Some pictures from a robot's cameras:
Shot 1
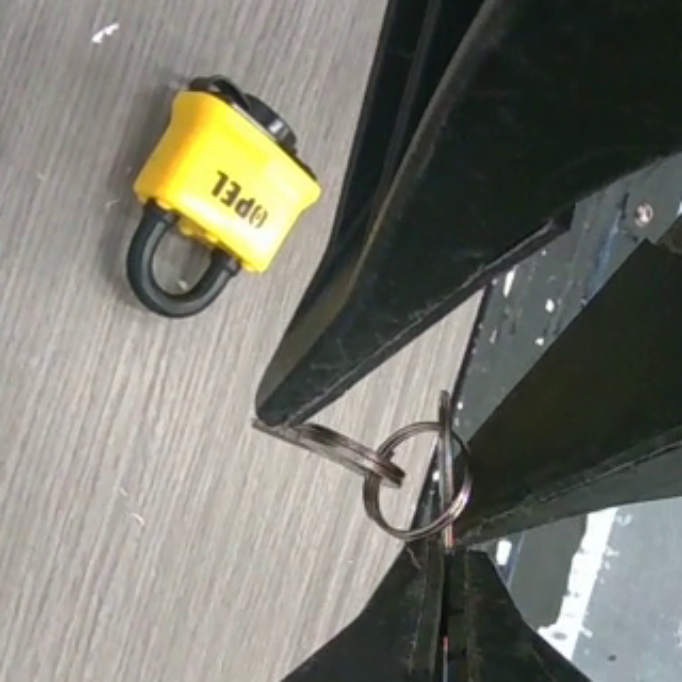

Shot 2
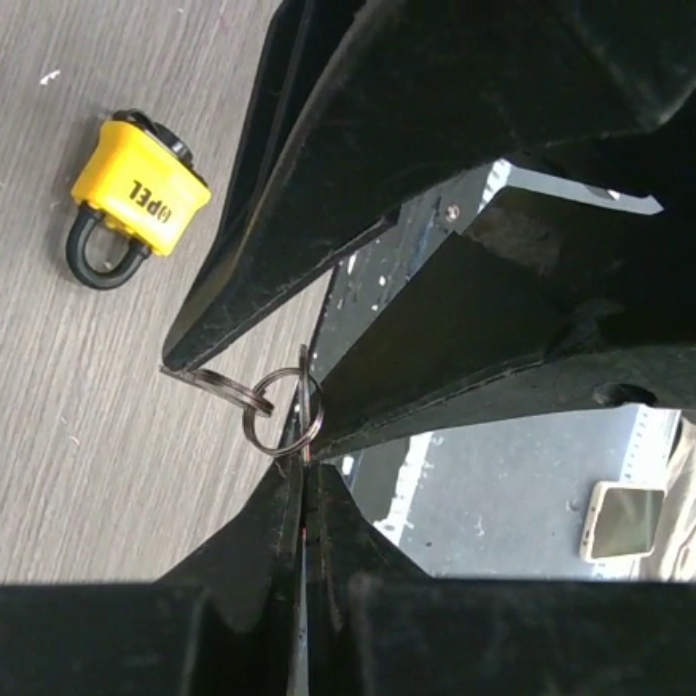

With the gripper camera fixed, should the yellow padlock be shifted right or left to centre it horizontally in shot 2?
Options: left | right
right
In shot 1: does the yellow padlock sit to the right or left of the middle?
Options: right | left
left
